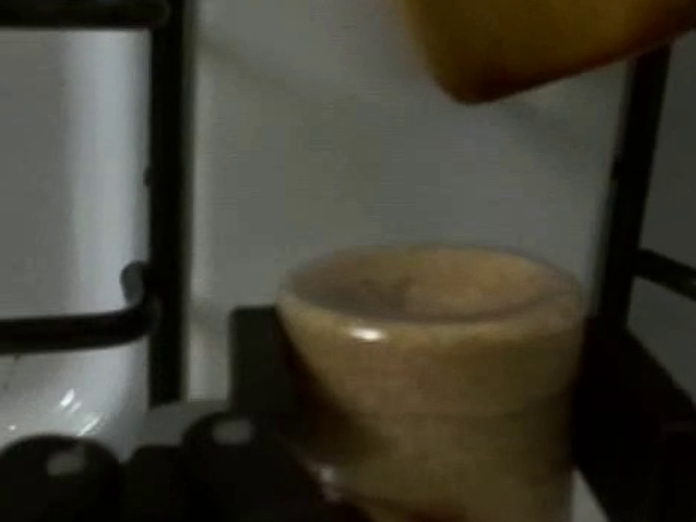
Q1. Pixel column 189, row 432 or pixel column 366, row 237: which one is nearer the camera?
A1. pixel column 189, row 432

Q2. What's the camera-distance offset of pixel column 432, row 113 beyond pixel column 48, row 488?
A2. about 0.123 meters

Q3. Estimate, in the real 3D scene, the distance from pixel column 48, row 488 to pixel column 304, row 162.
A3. about 0.127 meters

